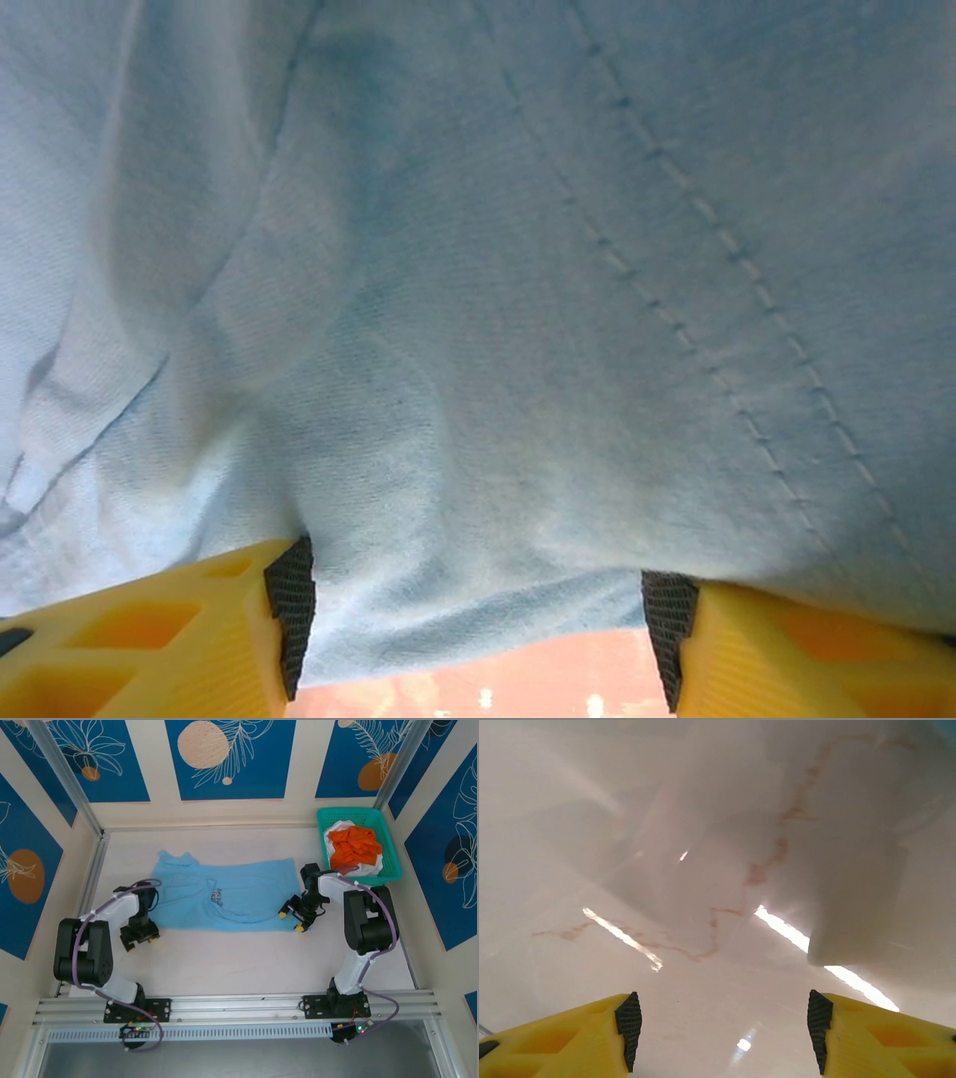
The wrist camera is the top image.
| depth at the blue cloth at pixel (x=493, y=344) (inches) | 2.7 |
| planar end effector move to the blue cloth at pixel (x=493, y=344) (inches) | 0.0 to the right; 1.7 up |
